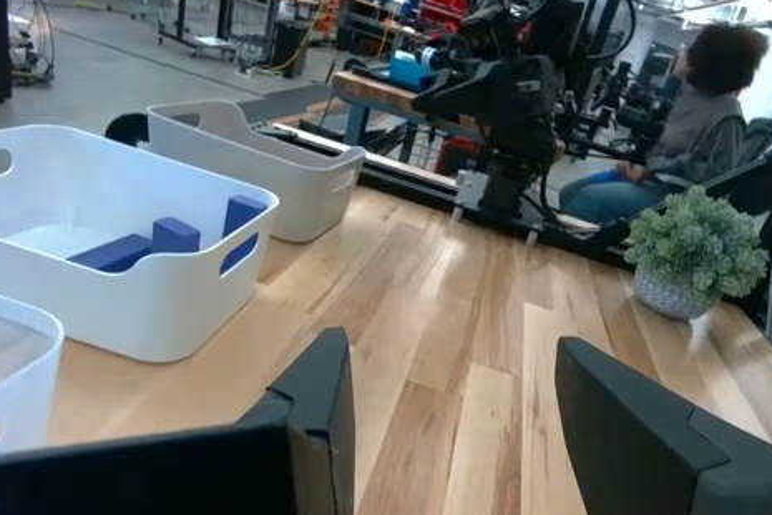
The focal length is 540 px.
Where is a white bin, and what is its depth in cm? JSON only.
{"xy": [218, 143], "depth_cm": 50.1}
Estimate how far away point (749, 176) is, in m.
0.70
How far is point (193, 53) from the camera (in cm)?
537.2
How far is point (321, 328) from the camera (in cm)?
41.9
